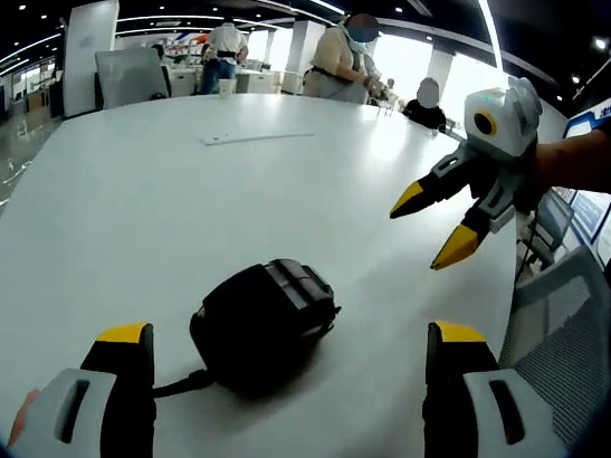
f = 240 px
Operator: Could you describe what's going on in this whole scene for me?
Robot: This is a wide, distorted view across a big white table in a bright office-like room. A dark object sits on the table near the camera's own gripper fingers, and another gripper reaches in from the right. People and chairs can be seen around the table and in the background.
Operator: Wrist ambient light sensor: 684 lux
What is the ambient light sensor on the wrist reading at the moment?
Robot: The wrist ambient light sensor is reading 684 lux.
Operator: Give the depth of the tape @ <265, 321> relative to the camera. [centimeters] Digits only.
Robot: 10.3
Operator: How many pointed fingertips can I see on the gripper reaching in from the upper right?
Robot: There are two pointed fingertips visible on that gripper.
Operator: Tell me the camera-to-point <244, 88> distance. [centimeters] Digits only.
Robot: 267.2
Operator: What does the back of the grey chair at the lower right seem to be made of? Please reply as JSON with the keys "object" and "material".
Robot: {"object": "chair back", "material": "mesh"}
